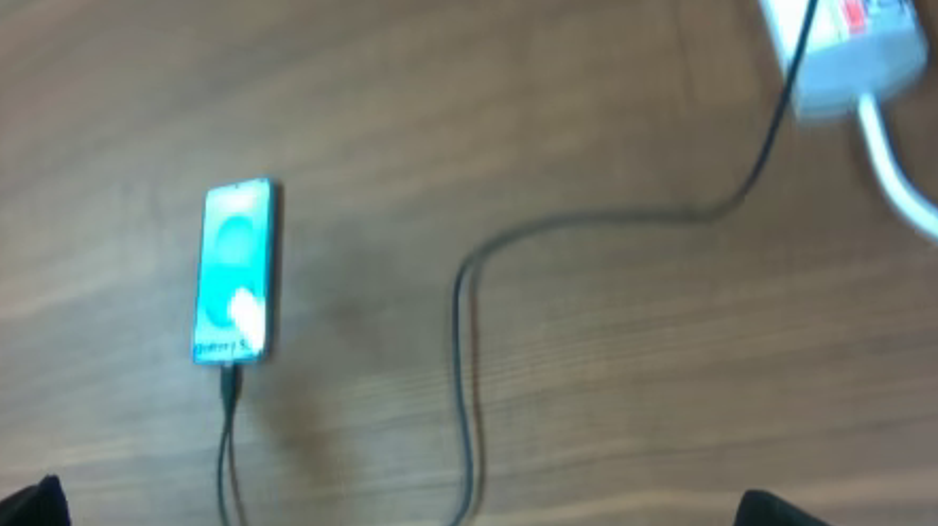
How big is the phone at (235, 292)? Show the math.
True size ≈ 14.7 cm
Edges: (232, 363), (241, 183)
Size in pixels = √((241 - 232)² + (363 - 183)²) = 180 px
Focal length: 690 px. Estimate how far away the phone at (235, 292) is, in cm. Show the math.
Depth = focal length × true size / size in pixels = 690 × 14.7 / 180 = 56.4 cm
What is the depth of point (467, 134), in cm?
49.6
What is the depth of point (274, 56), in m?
0.598
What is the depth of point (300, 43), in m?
0.590
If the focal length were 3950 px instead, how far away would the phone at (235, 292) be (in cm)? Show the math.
Depth = focal length × true size / size in pixels = 3950 × 14.7 / 180 = 322.6 cm
